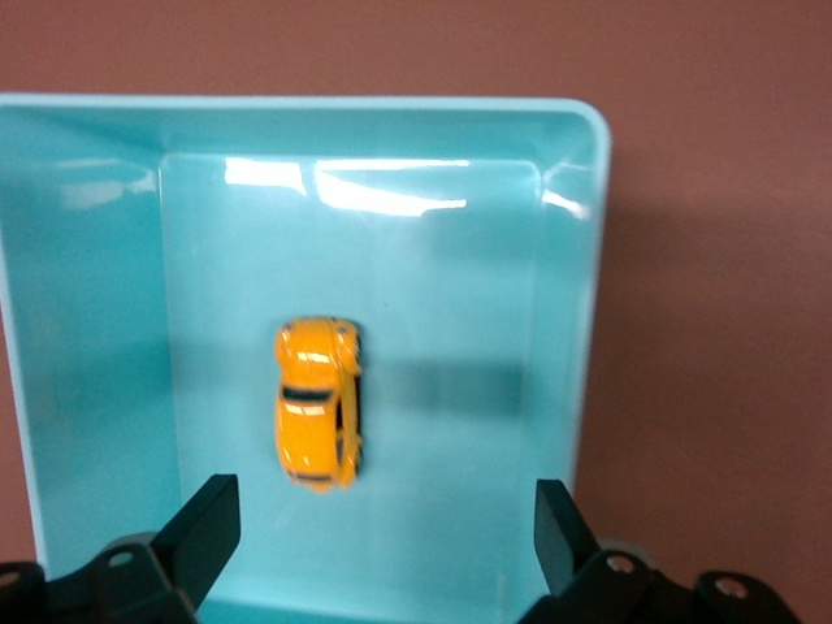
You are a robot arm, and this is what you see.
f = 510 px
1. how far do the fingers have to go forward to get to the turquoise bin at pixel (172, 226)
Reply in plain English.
144 millimeters in the pointing direction.
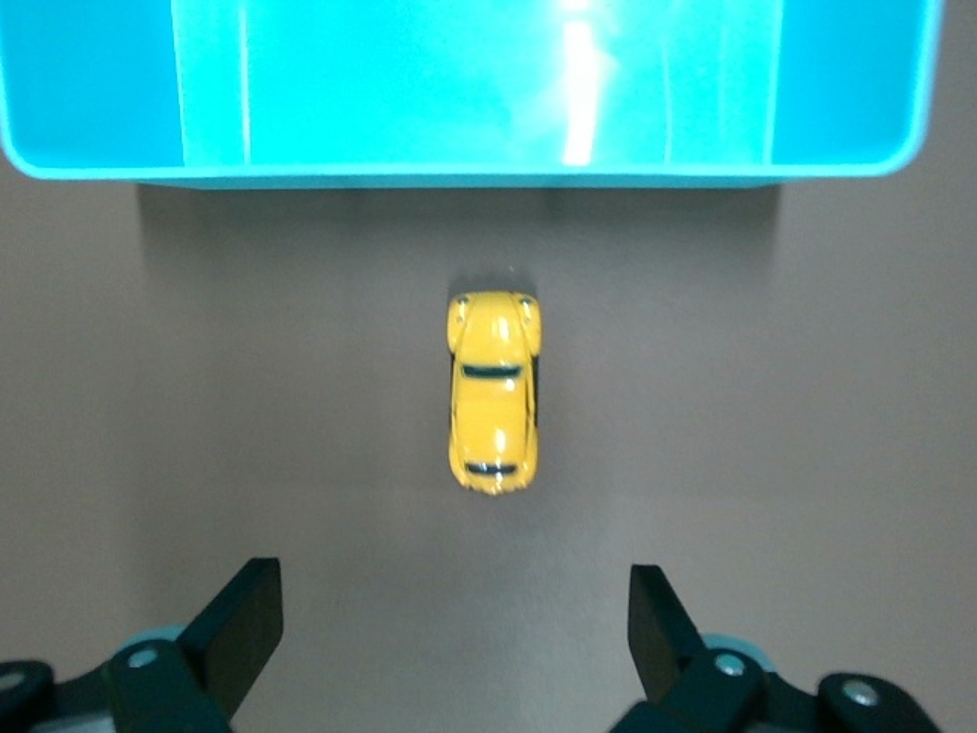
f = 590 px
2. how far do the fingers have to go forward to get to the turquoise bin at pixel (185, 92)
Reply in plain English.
154 millimeters in the pointing direction.
